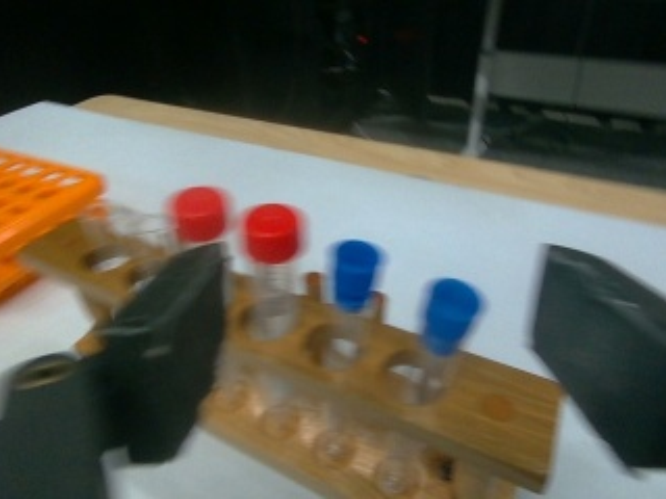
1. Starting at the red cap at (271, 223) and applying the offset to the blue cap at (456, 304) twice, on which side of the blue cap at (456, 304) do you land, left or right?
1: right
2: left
1
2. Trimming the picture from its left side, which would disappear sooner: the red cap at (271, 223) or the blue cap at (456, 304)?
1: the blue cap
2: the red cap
2
